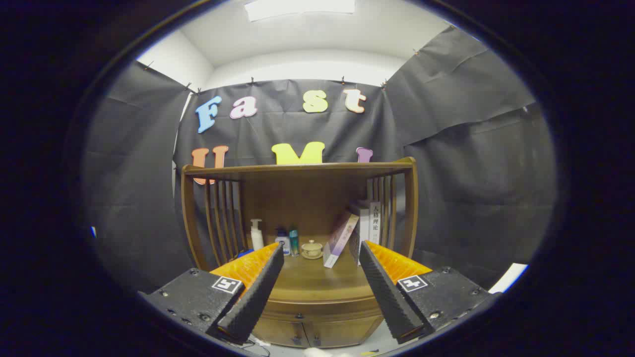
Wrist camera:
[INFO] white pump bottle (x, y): x=256, y=234
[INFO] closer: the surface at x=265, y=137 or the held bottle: No held bottle in this image.
